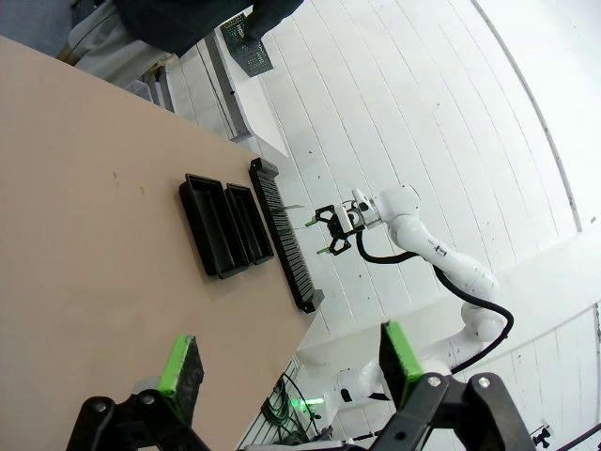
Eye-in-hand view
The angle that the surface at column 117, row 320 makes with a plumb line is 90°.
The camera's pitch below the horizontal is 11°.
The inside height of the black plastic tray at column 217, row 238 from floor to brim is 2.6 cm.
